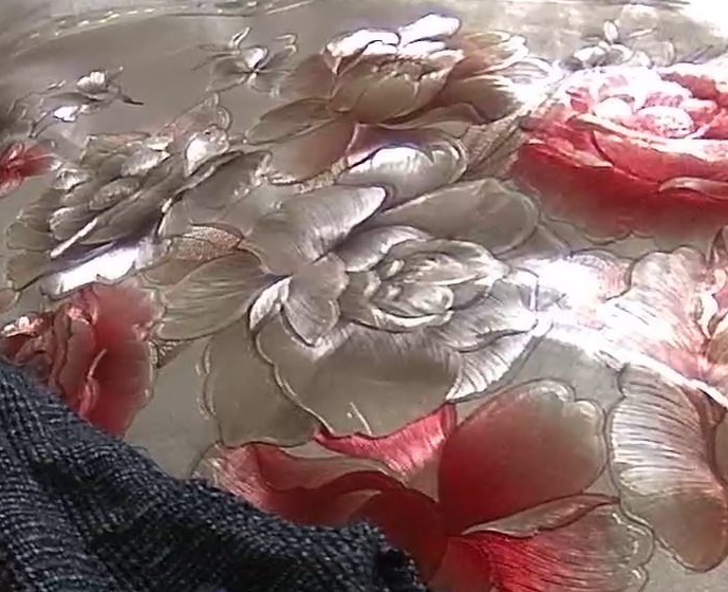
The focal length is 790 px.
Has the spot at pixel (105,191) got more than 10 inches of space between it and the camera? (yes/no)
yes
Looking at this photo, what's the depth of the spot at pixel (309,208)? (in inches) A rough figure will do.
11 inches
Estimate the distance from the camera to the spot at pixel (228,559). (in inches) A rough figure will do.
6 inches
